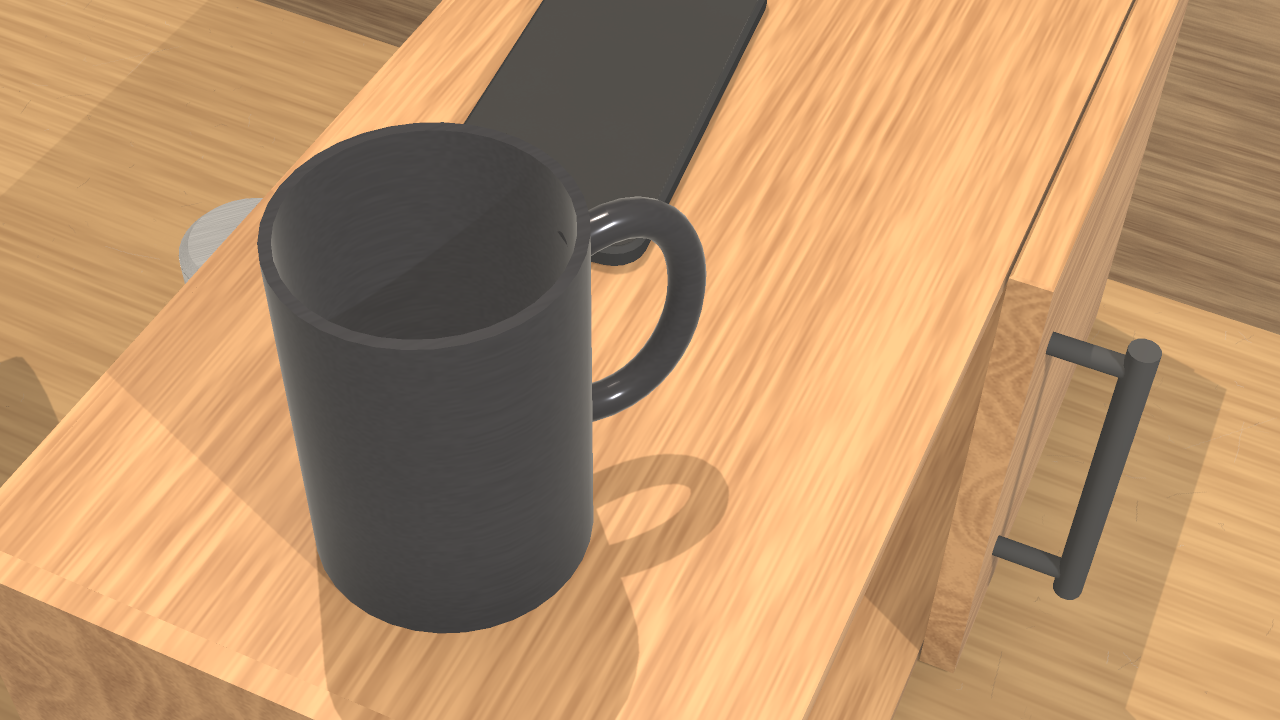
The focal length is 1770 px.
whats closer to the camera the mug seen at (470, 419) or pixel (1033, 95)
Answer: the mug seen at (470, 419)
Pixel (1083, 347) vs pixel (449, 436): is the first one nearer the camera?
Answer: no
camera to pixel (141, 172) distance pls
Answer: about 88.7 cm
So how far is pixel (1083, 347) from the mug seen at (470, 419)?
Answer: about 26.8 cm
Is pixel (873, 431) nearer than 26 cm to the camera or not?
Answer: no
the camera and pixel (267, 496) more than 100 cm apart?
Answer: no
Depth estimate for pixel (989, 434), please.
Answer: about 59.0 cm
